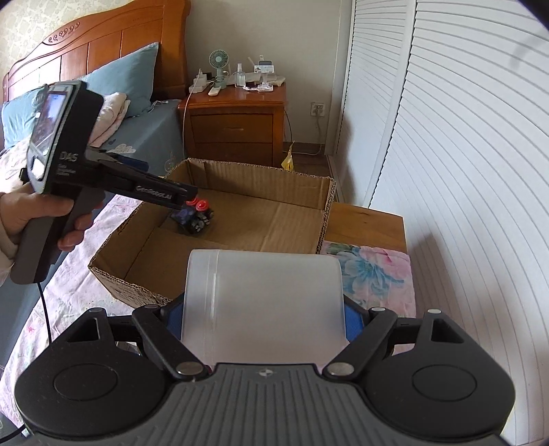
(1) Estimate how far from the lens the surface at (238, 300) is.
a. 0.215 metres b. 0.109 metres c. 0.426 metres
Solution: b
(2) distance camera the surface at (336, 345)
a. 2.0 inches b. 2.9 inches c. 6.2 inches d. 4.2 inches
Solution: d
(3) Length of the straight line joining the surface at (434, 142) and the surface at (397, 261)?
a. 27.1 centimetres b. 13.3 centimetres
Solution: a
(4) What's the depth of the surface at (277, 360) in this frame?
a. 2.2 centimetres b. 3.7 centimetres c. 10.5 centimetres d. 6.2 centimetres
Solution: c
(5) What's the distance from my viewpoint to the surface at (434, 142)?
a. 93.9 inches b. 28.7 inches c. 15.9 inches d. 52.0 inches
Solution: c
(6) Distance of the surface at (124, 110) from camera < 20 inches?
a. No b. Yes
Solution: a
